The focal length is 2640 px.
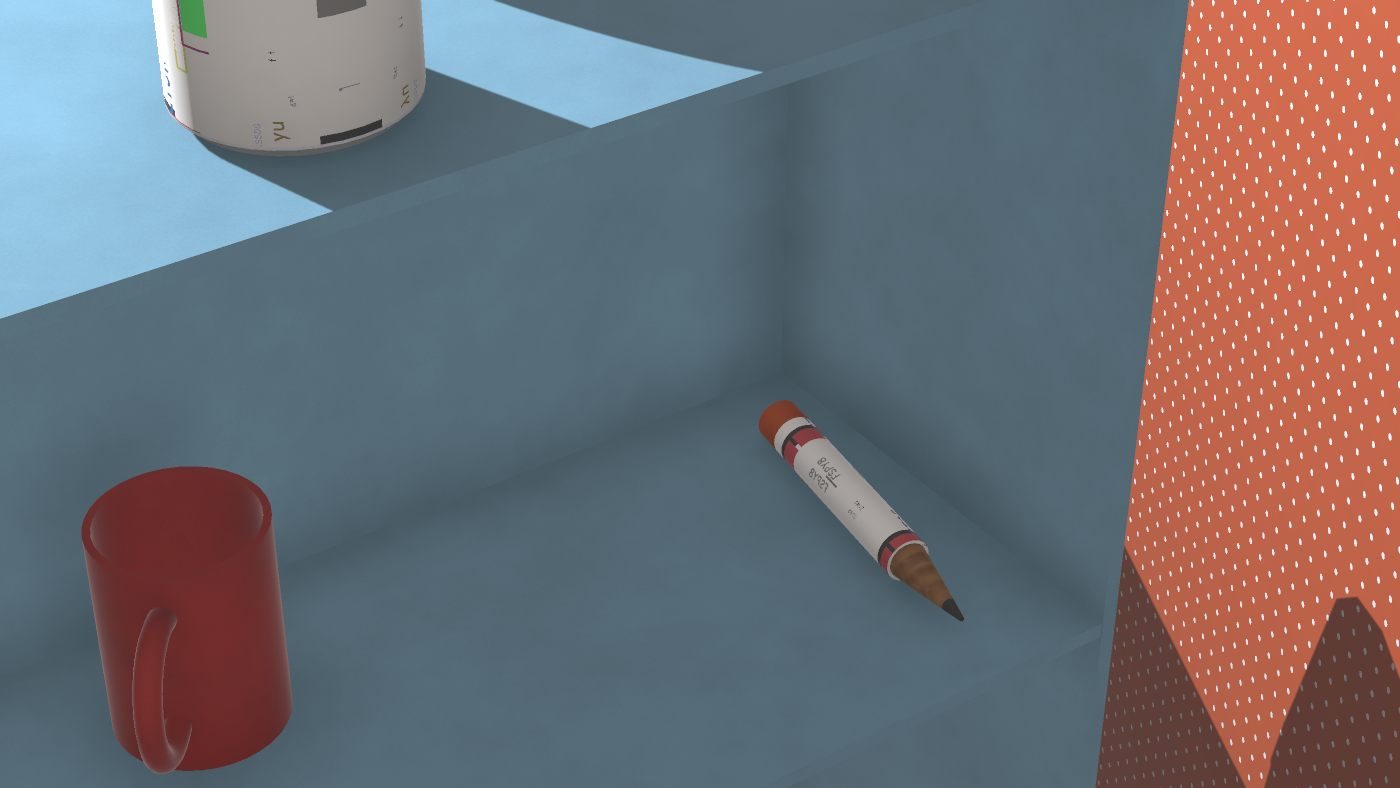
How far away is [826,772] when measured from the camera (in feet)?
4.054

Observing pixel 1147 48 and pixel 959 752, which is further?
pixel 959 752

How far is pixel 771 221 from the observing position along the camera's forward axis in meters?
1.103

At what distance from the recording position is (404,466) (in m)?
1.049

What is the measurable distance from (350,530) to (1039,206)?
0.994ft

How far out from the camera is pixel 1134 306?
0.930 metres

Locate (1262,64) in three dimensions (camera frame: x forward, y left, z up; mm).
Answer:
(1569, -334, 196)

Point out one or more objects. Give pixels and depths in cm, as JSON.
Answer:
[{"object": "mug", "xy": [189, 623], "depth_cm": 90.3}]

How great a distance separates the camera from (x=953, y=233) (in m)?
1.008

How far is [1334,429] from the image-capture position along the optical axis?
1.512 metres

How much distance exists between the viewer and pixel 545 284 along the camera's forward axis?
1.047m

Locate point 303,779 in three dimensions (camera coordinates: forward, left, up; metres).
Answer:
(0.937, 0.141, -0.137)

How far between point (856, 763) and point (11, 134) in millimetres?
590

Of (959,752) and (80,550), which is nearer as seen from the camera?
(80,550)

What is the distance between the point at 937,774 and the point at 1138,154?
35.4 cm

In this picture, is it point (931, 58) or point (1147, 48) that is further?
point (931, 58)

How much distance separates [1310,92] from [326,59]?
91.0 centimetres

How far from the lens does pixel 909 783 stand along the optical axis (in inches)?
46.21
